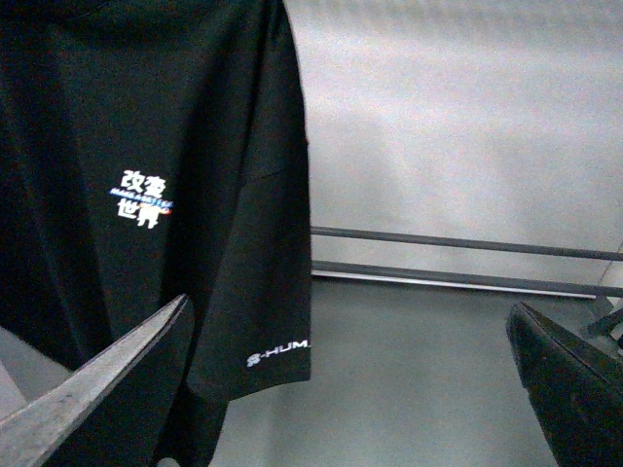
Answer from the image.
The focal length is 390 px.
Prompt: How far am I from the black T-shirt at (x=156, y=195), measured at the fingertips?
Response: approx 255 mm

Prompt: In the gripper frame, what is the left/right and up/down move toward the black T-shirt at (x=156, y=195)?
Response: 134 mm to the left, 58 mm down

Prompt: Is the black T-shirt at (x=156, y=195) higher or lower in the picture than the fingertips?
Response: higher

